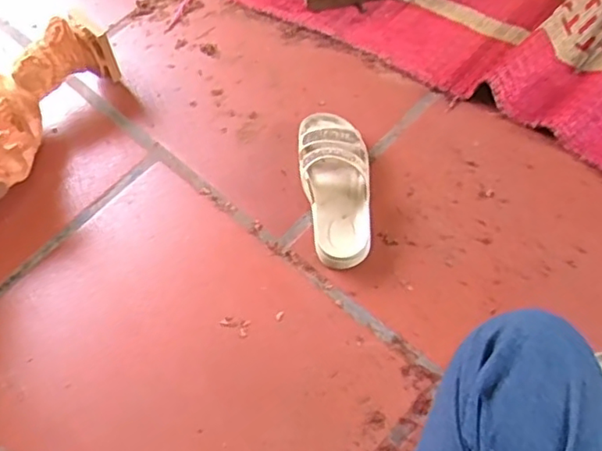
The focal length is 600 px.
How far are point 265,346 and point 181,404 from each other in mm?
119

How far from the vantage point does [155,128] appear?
2.961 feet

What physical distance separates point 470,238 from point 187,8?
0.61 metres

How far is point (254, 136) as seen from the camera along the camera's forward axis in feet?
2.88

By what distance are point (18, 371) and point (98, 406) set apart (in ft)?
0.41

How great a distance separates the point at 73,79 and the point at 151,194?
0.28m

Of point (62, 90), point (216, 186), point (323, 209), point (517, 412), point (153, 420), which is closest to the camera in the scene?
point (517, 412)

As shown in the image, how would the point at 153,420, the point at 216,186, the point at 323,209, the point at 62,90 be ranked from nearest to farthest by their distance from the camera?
1. the point at 153,420
2. the point at 323,209
3. the point at 216,186
4. the point at 62,90

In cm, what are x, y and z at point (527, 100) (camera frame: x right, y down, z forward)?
(31.1, -17.2, 83.7)

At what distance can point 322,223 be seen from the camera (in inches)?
29.95

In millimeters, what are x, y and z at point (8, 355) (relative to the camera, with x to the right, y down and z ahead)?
(-375, 166, 759)

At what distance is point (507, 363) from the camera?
1.498 ft

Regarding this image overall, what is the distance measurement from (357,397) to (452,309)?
154mm

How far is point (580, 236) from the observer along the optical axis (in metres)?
0.73

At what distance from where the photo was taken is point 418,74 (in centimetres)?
87.2

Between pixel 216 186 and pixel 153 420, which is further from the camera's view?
pixel 216 186

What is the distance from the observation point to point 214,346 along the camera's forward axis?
726 mm

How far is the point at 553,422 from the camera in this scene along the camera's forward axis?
0.43m

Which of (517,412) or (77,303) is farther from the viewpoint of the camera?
(77,303)

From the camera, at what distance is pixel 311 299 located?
74.3 cm

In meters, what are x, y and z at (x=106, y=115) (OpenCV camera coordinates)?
(-0.300, -0.170, 0.927)

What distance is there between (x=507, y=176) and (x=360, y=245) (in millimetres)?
218
